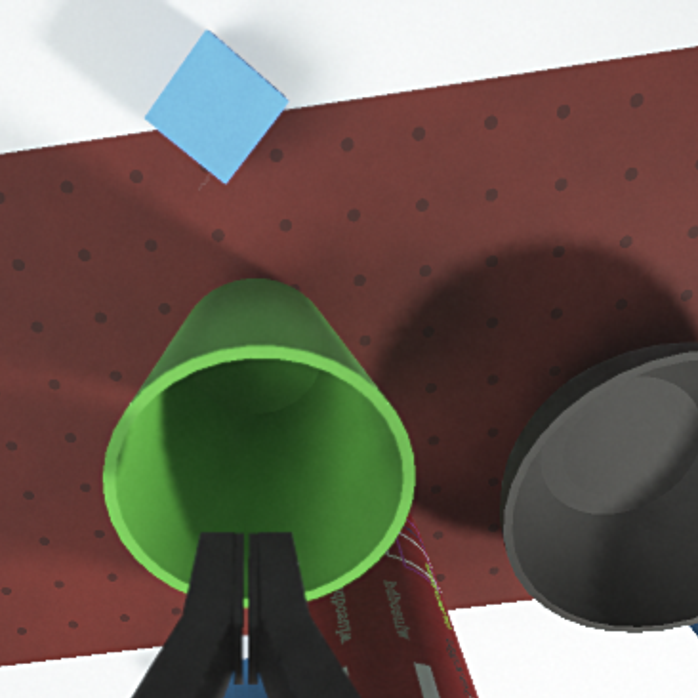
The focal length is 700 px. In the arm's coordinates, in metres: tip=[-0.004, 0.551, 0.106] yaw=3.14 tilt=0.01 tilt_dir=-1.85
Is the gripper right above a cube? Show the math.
Cube: at (216, 107)
Where the gripper would land: (245, 360)
Gap right in the picture ≈ -0.008 m
Gap up in the picture ≈ 0.089 m
Picture right, in the arm's axes = (cos(yaw), sin(yaw)) = (cos(3.14), sin(3.14)) = (-1.000, 0.002)
Picture up, in the arm's axes = (-sin(yaw), cos(yaw)) = (-0.002, -1.000)
Move = gap right × picture right + gap up × picture up = -0.008 × (-1.000, 0.002) + 0.089 × (-0.002, -1.000) = (0.008, -0.089) m
Target = tip + move = (-0.004, 0.551) + (0.008, -0.089) = (0.004, 0.462) m
Length of the move = √(0.008² + (-0.089)²) = 0.089 m
Lined up (within 0.02 m)? 0.089 ≥ 0.02, so no
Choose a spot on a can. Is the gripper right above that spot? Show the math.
Can: at (401, 643)
Where the gripper would land: (245, 360)
Gap right in the picture ≈ 0.046 m
Gap up in the picture ≈ -0.055 m
Picture right, in the arm's axes = (cos(yaw), sin(yaw)) = (cos(3.14), sin(3.14)) = (-1.000, 0.002)
Picture up, in the arm's axes = (-sin(yaw), cos(yaw)) = (-0.002, -1.000)
Move = gap right × picture right + gap up × picture up = 0.046 × (-1.000, 0.002) + (-0.055) × (-0.002, -1.000) = (-0.046, 0.055) m
Target = tip + move = (-0.004, 0.551) + (-0.046, 0.055) = (-0.050, 0.606) m
Length of the move = √((-0.046)² + 0.055²) = 0.072 m
Lined up (within 0.02 m)? 0.072 ≥ 0.02, so no
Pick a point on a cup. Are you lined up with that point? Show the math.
Cup: at (260, 443)
Where the gripper would land: (245, 360)
Gap right in the picture ≈ 0.005 m
Gap up in the picture ≈ -0.024 m
Picture right, in the arm's axes = (cos(yaw), sin(yaw)) = (cos(3.14), sin(3.14)) = (-1.000, 0.002)
Picture up, in the arm's axes = (-sin(yaw), cos(yaw)) = (-0.002, -1.000)
Move = gap right × picture right + gap up × picture up = 0.005 × (-1.000, 0.002) + (-0.024) × (-0.002, -1.000) = (-0.005, 0.024) m
Target = tip + move = (-0.004, 0.551) + (-0.005, 0.024) = (-0.009, 0.575) m
Length of the move = √((-0.005)² + 0.024²) = 0.025 m
Lined up (within 0.02 m)? 0.025 ≥ 0.02, so no
